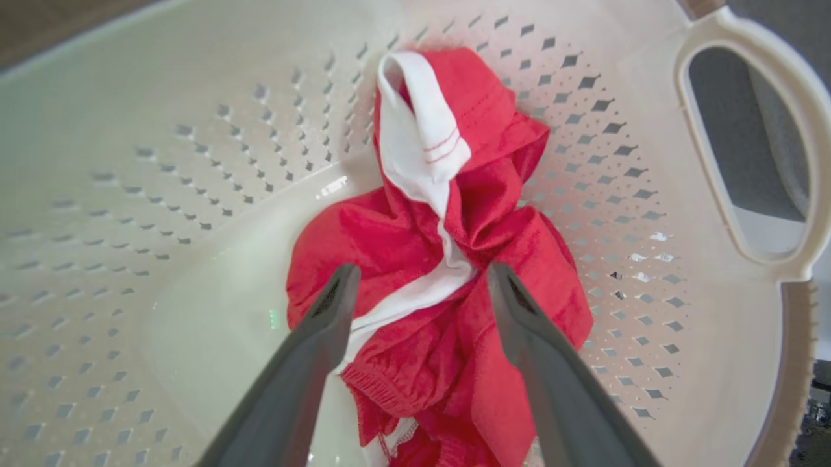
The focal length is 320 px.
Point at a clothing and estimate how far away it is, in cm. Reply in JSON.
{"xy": [396, 233], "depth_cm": 17.0}
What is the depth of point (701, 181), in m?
0.134
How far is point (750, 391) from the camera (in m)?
0.132
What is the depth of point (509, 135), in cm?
14.3
